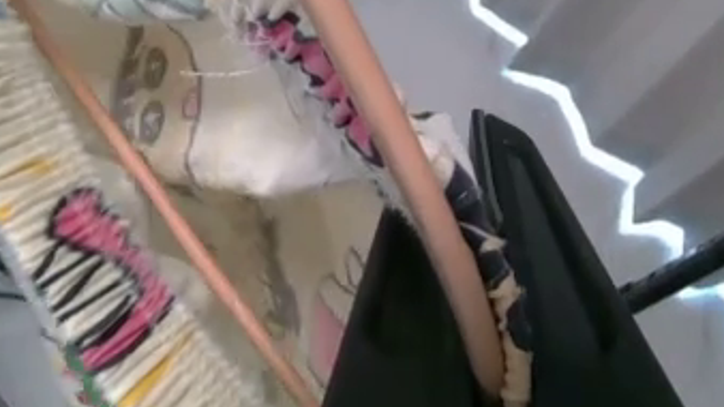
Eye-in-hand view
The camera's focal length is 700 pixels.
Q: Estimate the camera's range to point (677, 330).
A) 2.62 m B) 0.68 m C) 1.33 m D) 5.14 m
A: C
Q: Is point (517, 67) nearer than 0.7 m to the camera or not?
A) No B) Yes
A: A
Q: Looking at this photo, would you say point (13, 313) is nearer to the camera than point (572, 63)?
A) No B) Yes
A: B
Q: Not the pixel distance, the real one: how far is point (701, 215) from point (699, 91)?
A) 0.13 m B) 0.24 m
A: B
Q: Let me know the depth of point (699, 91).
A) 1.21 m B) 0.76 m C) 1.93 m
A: A
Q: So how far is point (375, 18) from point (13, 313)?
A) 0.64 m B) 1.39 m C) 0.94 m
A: C
